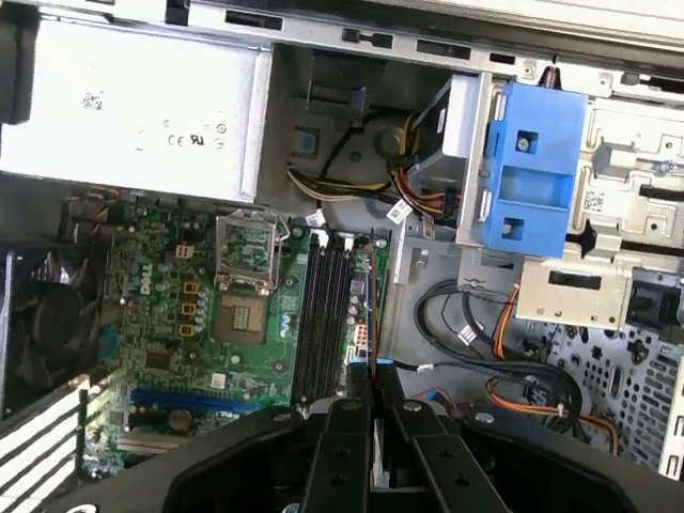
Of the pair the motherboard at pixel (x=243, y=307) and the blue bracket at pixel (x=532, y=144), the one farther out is the motherboard.
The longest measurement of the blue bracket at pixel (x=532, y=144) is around 3.2 inches.
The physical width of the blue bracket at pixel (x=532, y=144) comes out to 1.7 inches.
